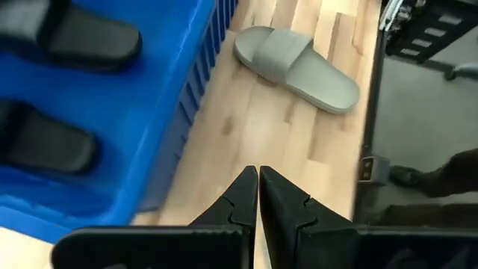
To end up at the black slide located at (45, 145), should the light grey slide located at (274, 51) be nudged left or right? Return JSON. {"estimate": "left"}
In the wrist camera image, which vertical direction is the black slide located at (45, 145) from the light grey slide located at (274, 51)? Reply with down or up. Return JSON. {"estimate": "down"}
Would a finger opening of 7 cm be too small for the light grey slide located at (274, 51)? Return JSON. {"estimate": true}
